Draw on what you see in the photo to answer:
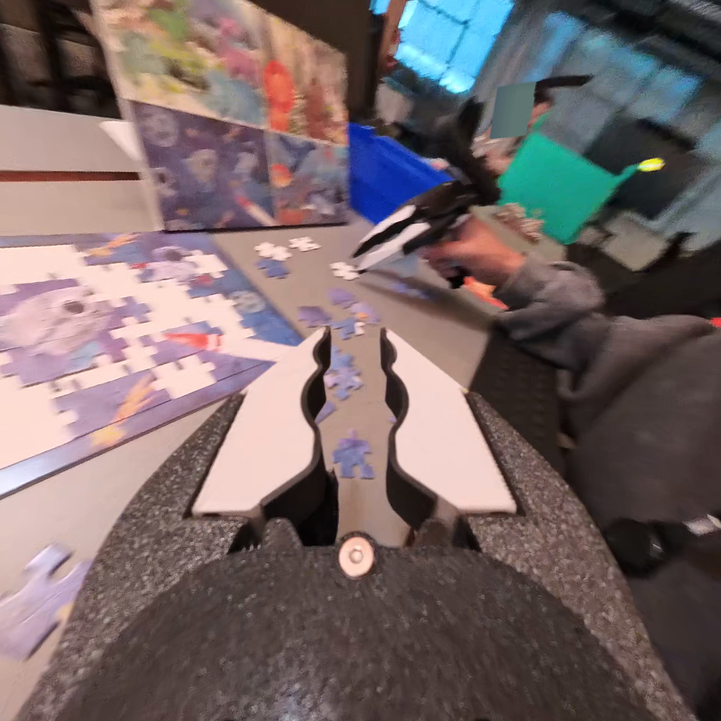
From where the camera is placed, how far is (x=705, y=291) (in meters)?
0.88

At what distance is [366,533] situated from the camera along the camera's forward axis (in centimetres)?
18.6

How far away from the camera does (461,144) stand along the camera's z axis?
0.32m

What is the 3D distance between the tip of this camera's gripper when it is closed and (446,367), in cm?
23.1

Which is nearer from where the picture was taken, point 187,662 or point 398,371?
point 187,662

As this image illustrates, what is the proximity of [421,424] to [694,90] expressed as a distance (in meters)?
7.06

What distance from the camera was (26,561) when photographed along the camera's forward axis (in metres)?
0.13

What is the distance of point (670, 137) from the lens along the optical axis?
432.5 cm

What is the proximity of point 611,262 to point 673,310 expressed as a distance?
16.516ft

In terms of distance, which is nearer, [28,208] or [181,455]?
[181,455]

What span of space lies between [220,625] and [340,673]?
18 millimetres

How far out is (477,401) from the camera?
0.300ft

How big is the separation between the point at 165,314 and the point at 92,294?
52 millimetres

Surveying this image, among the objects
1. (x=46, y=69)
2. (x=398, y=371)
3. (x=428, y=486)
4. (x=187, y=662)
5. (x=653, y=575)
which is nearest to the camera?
(x=187, y=662)

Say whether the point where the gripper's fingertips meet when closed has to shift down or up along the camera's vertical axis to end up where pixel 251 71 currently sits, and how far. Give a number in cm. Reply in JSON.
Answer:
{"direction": "up", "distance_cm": 31.5}

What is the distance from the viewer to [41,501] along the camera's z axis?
0.488 feet

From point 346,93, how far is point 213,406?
0.54 meters

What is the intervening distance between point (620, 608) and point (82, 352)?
282 millimetres

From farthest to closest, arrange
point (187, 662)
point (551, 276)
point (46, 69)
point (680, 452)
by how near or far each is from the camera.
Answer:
point (46, 69) > point (551, 276) > point (680, 452) > point (187, 662)

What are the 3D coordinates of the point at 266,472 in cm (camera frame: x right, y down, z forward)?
(-2.2, 2.6, 7.0)

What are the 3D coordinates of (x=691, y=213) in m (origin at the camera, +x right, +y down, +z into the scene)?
(4.929, -2.187, 4.499)

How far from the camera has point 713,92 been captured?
4.01m

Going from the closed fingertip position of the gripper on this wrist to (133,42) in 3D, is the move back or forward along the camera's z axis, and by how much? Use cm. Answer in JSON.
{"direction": "forward", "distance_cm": 11.1}

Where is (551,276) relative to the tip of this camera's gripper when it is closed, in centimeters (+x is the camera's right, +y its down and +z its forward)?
(26.1, -10.0, 26.2)

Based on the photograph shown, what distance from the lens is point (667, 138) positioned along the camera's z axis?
4.34 meters

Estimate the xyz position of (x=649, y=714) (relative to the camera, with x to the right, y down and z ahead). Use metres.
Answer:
(0.035, 0.043, 0.037)

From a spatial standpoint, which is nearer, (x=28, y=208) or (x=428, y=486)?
(x=428, y=486)
